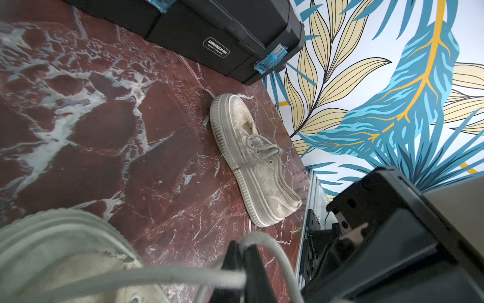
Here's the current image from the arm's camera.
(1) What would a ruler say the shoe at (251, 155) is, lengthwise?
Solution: 23.5 cm
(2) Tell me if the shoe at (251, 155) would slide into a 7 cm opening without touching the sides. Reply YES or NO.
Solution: NO
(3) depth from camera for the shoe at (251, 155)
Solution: 29.9 cm
